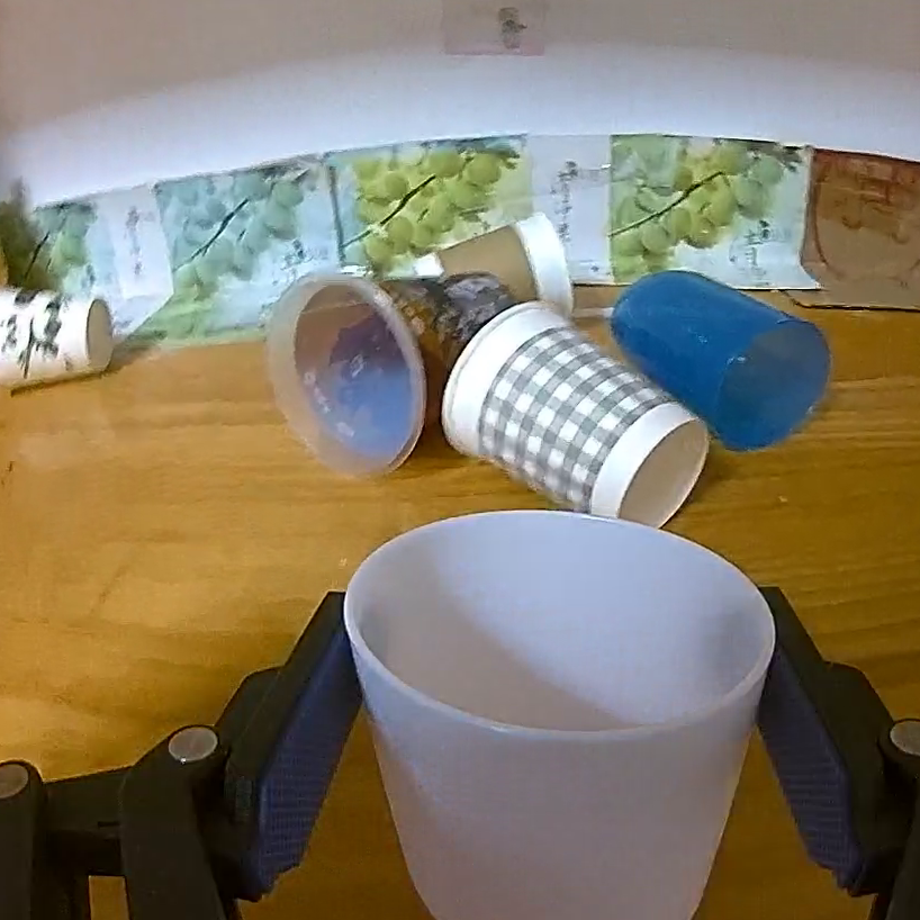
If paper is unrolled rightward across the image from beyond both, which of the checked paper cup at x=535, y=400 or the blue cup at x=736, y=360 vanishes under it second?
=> The blue cup
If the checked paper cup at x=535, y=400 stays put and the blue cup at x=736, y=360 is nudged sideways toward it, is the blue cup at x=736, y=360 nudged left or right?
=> Left
